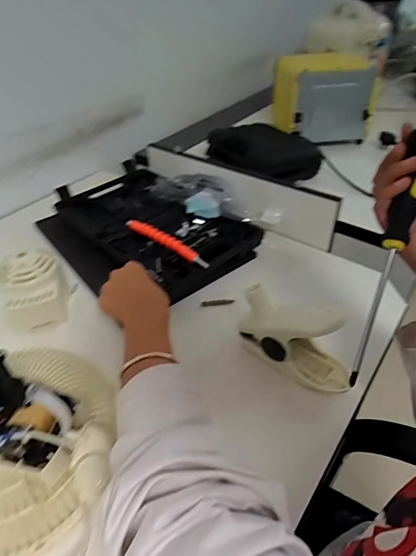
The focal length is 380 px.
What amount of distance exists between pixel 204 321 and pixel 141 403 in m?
0.268

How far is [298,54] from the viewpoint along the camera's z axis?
0.989 metres

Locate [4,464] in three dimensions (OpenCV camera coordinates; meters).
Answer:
(-0.173, 0.159, 0.324)

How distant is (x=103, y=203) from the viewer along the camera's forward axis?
0.716 metres

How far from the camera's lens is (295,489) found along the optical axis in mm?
364

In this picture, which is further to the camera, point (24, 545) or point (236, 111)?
point (236, 111)

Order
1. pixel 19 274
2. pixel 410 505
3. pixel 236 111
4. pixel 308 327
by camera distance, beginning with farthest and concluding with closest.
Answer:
pixel 236 111, pixel 19 274, pixel 308 327, pixel 410 505

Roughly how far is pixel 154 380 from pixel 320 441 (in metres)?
0.219

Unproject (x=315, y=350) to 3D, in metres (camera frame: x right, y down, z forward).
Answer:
(0.130, 0.087, 0.458)

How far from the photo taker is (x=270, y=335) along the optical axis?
432mm

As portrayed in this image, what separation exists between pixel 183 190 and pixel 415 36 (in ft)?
3.841

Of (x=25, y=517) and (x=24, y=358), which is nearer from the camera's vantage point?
(x=25, y=517)

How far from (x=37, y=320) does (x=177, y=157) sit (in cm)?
39.5

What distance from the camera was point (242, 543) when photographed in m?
0.168

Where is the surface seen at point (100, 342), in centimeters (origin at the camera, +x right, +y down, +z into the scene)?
(-14.5, 8.7, 51.1)

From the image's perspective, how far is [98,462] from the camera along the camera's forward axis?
0.323m

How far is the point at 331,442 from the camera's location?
39.1cm

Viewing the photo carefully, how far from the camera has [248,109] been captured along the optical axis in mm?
1099

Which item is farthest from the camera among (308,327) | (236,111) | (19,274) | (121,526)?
(236,111)

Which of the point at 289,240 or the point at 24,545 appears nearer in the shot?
the point at 24,545

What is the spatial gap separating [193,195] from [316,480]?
1.551 ft

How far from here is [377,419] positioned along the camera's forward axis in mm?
517

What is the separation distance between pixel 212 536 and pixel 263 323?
0.934 feet
